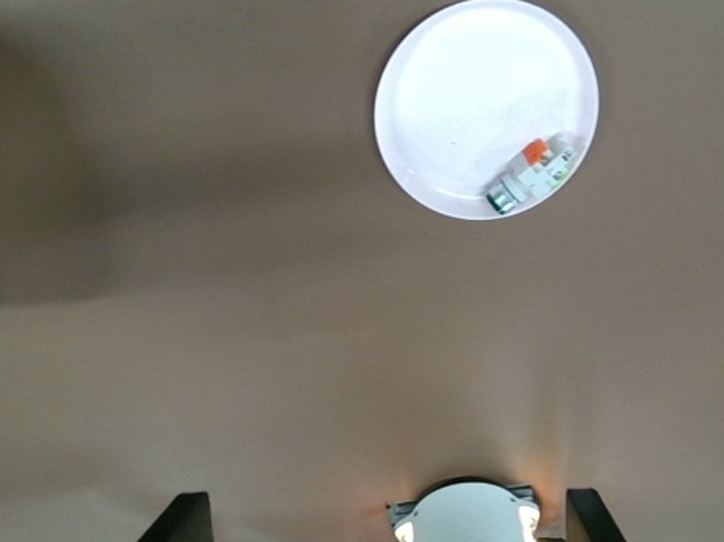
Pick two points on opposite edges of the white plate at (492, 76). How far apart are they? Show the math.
Physical size ≈ 18.4 cm
Edges: (386, 163), (582, 46)
Apparent size = √((582 - 386)² + (163 - 46)²) = 228 px
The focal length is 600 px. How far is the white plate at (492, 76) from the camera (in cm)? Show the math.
Depth = focal length · physical size / apparent size = 600 · 18.4 / 228 = 48.4 cm
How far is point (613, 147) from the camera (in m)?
0.534
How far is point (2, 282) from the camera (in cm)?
56.2
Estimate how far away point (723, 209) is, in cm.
57.6
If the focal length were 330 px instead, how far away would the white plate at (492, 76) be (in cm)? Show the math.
Depth = focal length · physical size / apparent size = 330 · 18.4 / 228 = 26.6 cm
